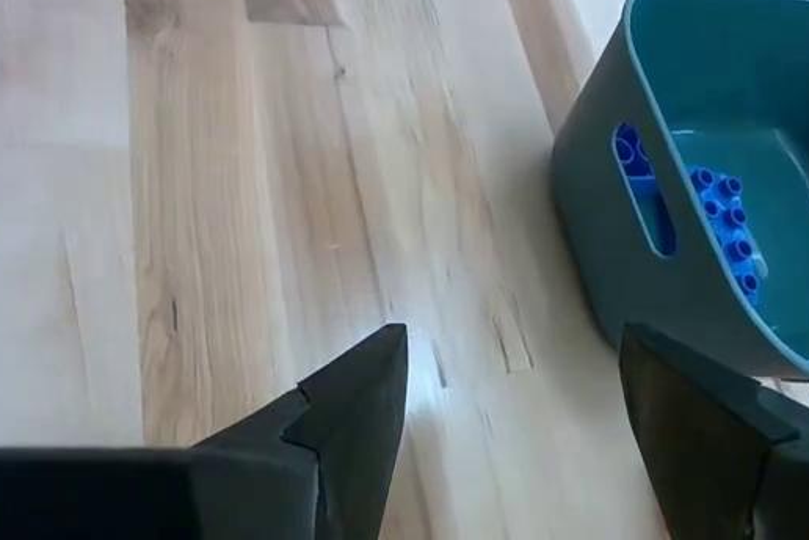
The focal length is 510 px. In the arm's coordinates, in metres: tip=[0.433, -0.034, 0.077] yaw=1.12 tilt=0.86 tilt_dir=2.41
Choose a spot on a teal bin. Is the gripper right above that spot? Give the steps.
Teal bin: pixel (769, 162)
Spot straight below the gripper: (419, 411)
Gap right in the picture ≈ 0.201 m
Gap up in the picture ≈ 0.151 m
Picture right, in the arm's axes = (cos(yaw), sin(yaw)) = (cos(1.12), sin(1.12)) = (0.436, 0.900)
Picture up, in the arm's axes = (-sin(yaw), cos(yaw)) = (-0.900, 0.436)
Move = gap right × picture right + gap up × picture up = 0.201 × (0.436, 0.900) + 0.151 × (-0.900, 0.436) = (-0.048, 0.247) m
Goal = tip + move = (0.433, -0.034) + (-0.048, 0.247) = (0.385, 0.213) m
Length of the move = √((-0.048)² + 0.247²) = 0.252 m
Lined up (within 0.02 m)? 0.252 ≥ 0.02, so no
